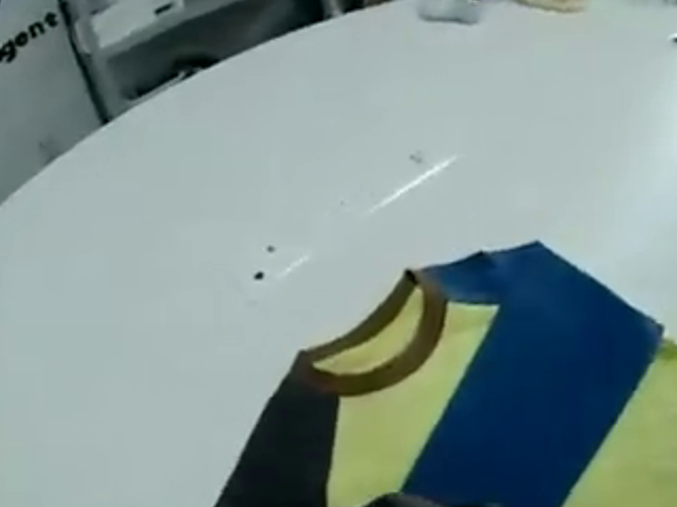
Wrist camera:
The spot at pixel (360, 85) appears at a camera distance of 22 inches.
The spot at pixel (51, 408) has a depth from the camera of 15 inches.
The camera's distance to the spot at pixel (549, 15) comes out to 24 inches.
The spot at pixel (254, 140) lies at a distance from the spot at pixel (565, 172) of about 14 inches.
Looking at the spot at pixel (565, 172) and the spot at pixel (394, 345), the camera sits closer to the spot at pixel (394, 345).
